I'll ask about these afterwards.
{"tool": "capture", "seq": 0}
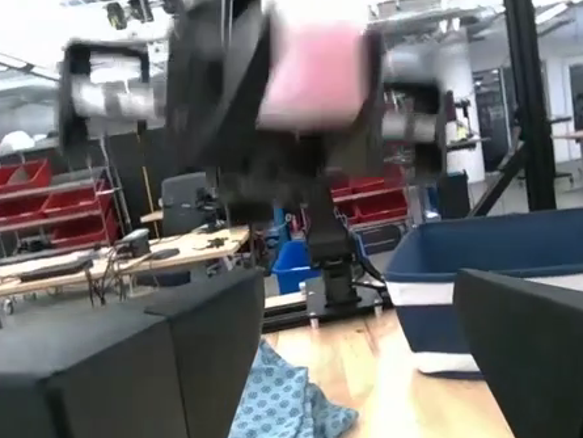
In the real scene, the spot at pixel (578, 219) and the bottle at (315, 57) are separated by 61.6 cm, point to point.
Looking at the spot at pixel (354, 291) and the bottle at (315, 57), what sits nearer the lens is the bottle at (315, 57).
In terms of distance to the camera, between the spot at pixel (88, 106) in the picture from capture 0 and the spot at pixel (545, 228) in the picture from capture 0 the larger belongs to the spot at pixel (545, 228) in the picture from capture 0.
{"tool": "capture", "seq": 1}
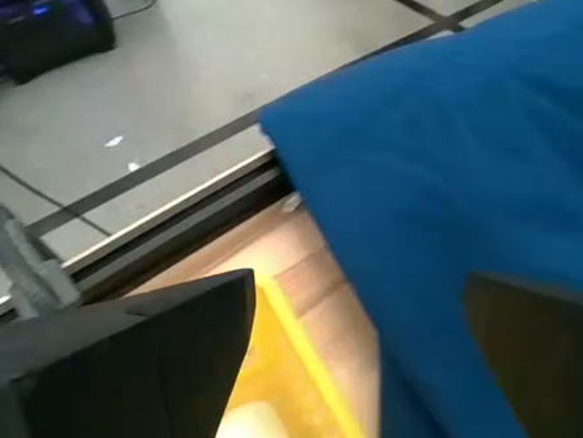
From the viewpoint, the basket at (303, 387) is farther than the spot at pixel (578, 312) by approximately 9.3 cm.
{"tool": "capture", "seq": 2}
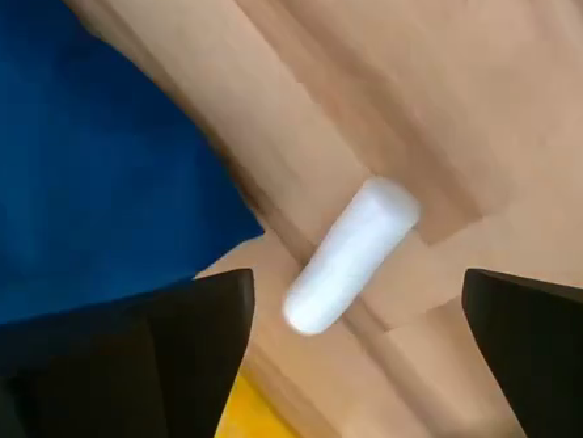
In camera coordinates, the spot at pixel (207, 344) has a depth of 8.3 cm.
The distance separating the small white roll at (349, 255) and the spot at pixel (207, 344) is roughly 9.5 cm.
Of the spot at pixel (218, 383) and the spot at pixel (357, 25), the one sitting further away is the spot at pixel (357, 25).
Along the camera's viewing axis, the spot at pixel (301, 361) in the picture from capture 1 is 16.1 cm out.
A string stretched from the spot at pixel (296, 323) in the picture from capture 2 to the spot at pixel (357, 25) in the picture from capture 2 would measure 12.7 cm.
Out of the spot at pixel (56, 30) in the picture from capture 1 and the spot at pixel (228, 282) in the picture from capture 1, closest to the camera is the spot at pixel (228, 282) in the picture from capture 1.
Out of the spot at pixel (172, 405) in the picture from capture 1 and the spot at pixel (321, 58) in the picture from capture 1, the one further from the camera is the spot at pixel (321, 58) in the picture from capture 1.
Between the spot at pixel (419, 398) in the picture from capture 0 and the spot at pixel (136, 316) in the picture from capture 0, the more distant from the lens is the spot at pixel (419, 398) in the picture from capture 0.
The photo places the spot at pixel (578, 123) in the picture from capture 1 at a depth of 15.8 cm.
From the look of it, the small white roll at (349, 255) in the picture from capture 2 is 16.9 cm from the camera.
